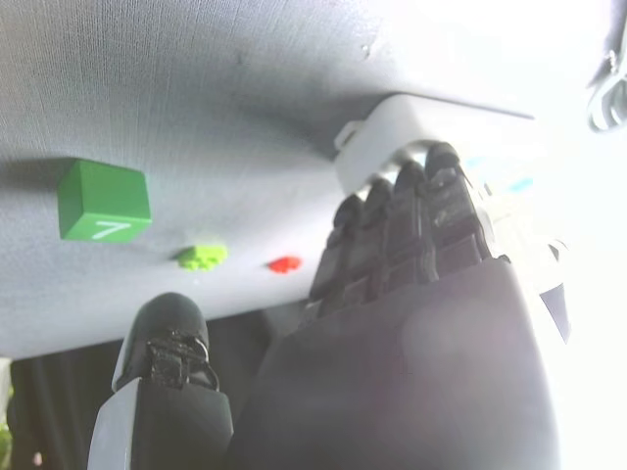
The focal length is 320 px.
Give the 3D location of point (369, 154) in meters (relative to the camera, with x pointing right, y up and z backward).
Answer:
(0.026, 0.060, -0.211)

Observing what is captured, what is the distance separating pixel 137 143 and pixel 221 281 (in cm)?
35.6

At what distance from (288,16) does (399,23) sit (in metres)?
0.057

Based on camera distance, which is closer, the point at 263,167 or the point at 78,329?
the point at 263,167

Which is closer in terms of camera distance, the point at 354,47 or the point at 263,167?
the point at 354,47

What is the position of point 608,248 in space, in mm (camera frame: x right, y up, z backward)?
(563, -9, -635)

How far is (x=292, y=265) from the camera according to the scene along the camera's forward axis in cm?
54.1

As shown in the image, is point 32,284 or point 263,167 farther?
point 32,284

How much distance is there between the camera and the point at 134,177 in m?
0.197

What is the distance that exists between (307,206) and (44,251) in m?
0.229

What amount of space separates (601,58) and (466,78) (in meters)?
0.118

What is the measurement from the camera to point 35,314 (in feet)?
1.298

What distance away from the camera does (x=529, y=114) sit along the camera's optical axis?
0.284 m

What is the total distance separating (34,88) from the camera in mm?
131

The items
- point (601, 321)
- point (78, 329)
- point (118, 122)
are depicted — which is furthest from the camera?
point (601, 321)

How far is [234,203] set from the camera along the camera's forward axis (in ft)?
0.917

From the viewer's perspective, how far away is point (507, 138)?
241 mm

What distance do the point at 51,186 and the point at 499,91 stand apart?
0.310 meters

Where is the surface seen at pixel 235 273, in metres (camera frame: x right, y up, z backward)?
(-0.149, -0.047, -0.495)

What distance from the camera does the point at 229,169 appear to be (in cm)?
23.1

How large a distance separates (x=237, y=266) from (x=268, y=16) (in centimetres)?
36.8

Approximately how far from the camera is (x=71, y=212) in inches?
7.00

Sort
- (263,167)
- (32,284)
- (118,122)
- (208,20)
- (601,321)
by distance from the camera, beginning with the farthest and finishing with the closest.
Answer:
(601,321) → (32,284) → (263,167) → (118,122) → (208,20)
